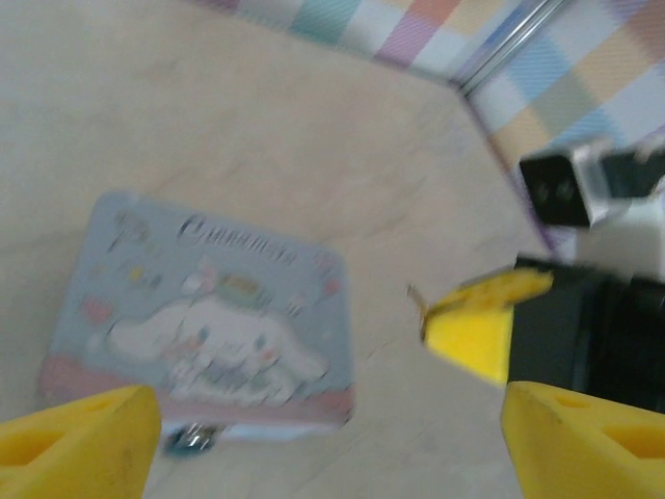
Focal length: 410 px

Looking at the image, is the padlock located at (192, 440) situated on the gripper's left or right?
Left
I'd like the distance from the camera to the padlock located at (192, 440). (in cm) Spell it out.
Twenty-four centimetres
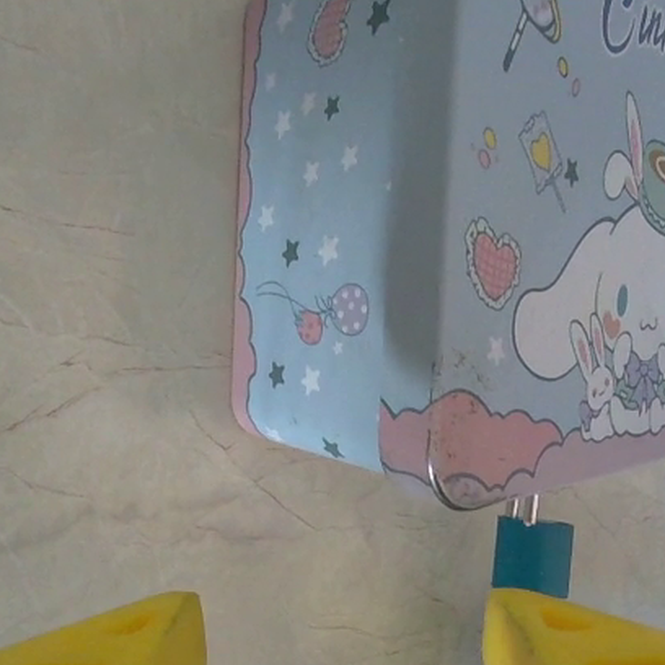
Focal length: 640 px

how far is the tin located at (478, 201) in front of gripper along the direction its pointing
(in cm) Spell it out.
Six centimetres
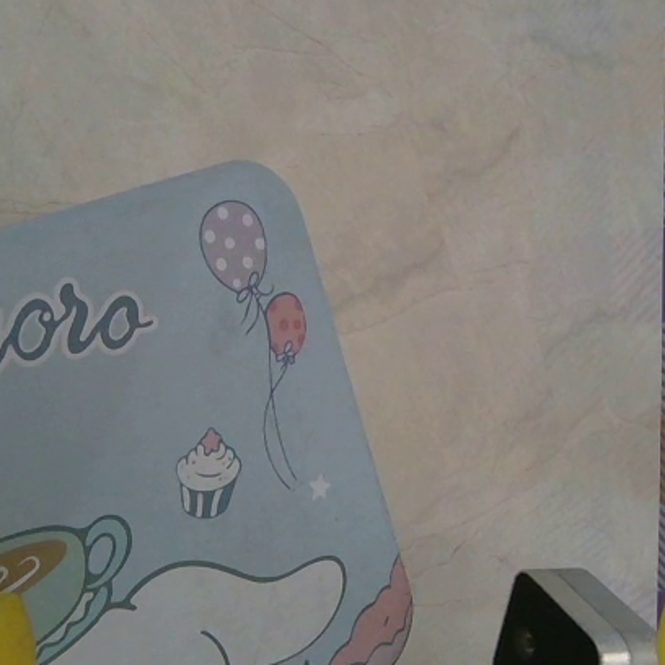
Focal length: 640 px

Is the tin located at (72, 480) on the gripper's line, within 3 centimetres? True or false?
False
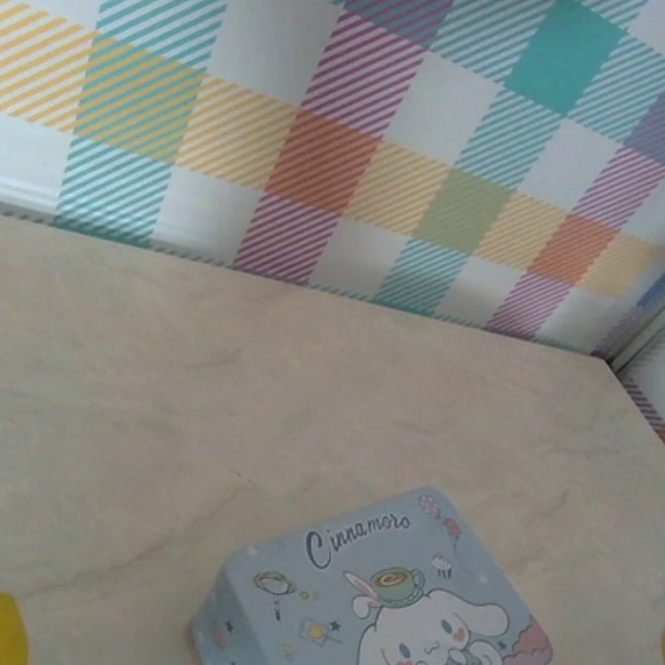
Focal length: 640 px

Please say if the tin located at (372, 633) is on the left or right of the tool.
Right
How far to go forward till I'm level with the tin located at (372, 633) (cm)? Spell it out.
Seventeen centimetres
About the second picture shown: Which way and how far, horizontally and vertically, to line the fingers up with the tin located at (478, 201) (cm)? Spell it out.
Right by three centimetres, then up by five centimetres
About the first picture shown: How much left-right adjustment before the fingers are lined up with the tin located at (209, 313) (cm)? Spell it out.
Left by seven centimetres
